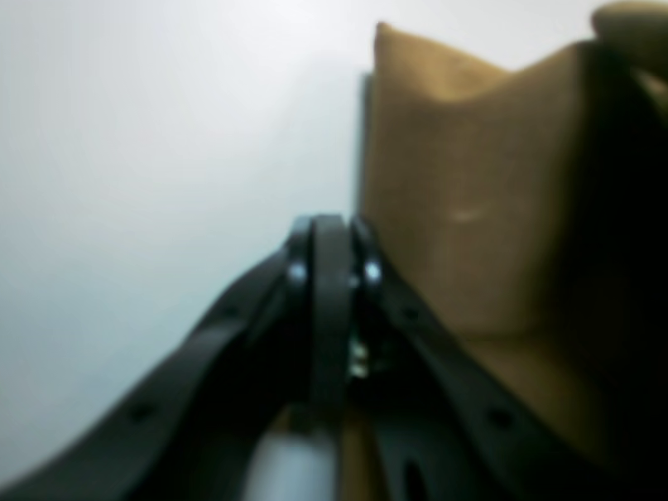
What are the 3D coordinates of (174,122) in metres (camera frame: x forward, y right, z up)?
(0.113, -0.040, 0.032)

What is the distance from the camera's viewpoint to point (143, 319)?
0.361ft

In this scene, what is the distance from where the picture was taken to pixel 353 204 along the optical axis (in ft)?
0.398

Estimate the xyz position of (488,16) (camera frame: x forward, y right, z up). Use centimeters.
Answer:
(12.7, 4.2, 6.3)

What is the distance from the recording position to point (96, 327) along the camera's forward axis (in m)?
0.108

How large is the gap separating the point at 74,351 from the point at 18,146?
0.051m

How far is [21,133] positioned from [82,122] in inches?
0.56

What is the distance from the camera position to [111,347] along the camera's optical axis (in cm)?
10.9

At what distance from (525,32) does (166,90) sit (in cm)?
9.7

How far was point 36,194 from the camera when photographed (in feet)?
0.348

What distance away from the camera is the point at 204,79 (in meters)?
0.115

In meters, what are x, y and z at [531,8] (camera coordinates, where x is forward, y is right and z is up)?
(0.129, 0.054, 0.067)

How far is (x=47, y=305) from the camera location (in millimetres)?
107

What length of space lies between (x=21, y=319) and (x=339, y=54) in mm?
104

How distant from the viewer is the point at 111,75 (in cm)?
11.1

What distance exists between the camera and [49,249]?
106 millimetres

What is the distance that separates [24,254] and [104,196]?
0.023 metres

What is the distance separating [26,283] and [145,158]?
4.2cm
